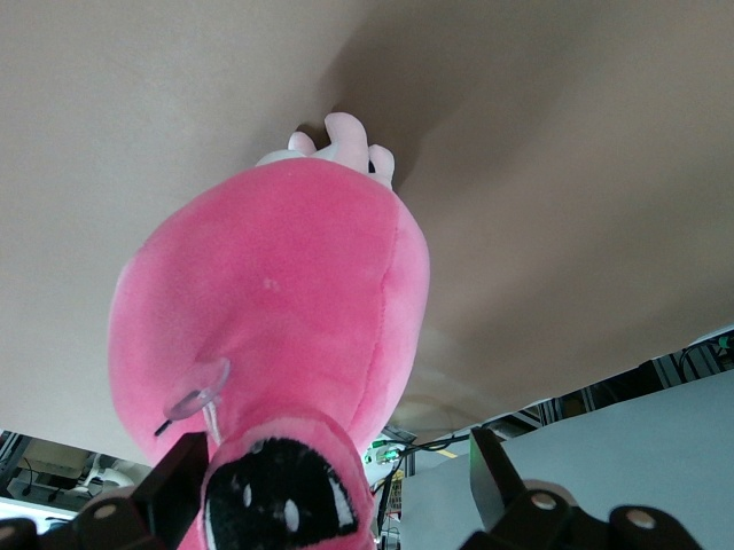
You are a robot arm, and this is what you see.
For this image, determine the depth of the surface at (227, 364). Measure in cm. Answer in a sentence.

Seen from the camera, the surface at (227, 364) lies at a depth of 16.1 cm.

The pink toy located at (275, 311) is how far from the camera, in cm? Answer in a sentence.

The depth of the pink toy located at (275, 311) is 17.3 cm.

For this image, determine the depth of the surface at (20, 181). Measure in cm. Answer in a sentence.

The camera is separated from the surface at (20, 181) by 54.4 cm.

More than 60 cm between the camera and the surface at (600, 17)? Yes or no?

No

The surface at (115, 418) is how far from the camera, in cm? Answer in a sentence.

Looking through the camera, the surface at (115, 418) is about 108.7 cm away.

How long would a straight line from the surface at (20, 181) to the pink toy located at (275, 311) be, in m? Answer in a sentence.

The estimated distance from the pink toy located at (275, 311) to the surface at (20, 181) is 0.558 m.

